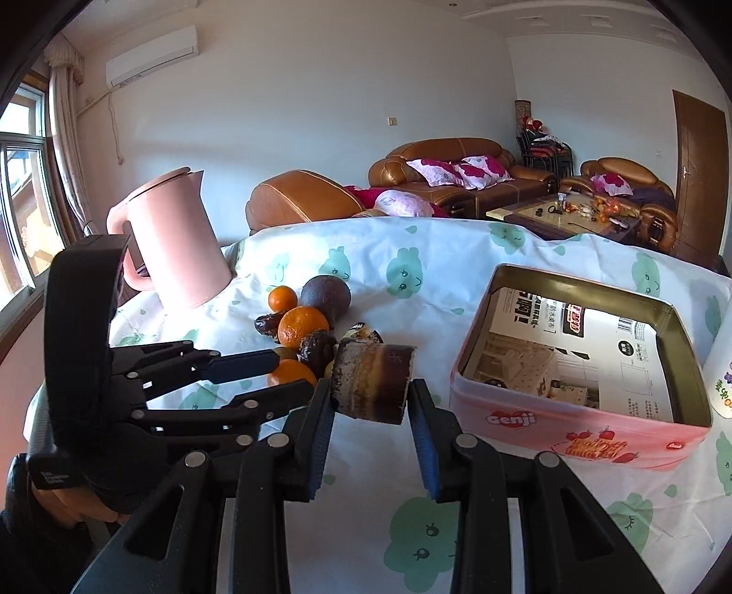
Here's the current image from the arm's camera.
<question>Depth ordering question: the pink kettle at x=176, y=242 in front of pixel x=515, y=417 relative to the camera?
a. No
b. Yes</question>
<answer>a.</answer>
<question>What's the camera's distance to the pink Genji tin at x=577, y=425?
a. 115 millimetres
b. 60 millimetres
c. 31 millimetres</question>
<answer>a.</answer>
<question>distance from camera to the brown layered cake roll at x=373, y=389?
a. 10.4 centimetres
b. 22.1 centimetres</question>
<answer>a.</answer>
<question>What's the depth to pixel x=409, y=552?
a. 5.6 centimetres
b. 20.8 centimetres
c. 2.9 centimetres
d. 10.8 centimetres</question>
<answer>d.</answer>
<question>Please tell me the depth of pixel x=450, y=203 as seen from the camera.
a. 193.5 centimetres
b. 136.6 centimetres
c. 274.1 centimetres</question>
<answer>a.</answer>
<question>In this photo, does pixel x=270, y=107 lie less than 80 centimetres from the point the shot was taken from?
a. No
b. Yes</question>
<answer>a.</answer>
